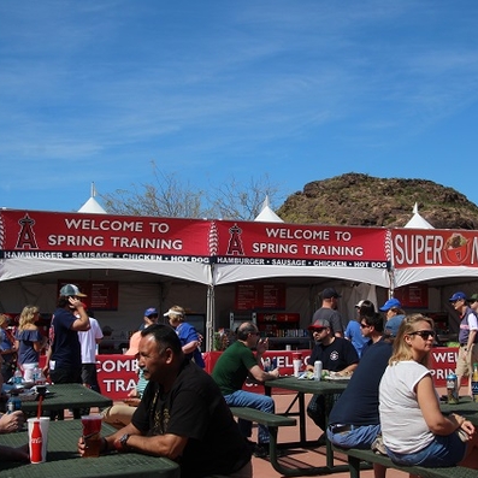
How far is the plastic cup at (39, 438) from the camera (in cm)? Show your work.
Opposite edges: (38, 417), (38, 463)
Physical size: about 21.6 cm
Size in pixels = 463 - 417 = 46 px
Focal length: about 750 px
Distance from the camera = focal length * physical size / size in pixels = 750 * 21.6 / 46 = 352.2 cm
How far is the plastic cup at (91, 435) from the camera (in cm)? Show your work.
Opposite edges: (92, 413), (92, 457)
Physical size: about 20.8 cm
Size in pixels = 457 - 413 = 44 px
Distance from the camera = focal length * physical size / size in pixels = 750 * 20.8 / 44 = 354.5 cm
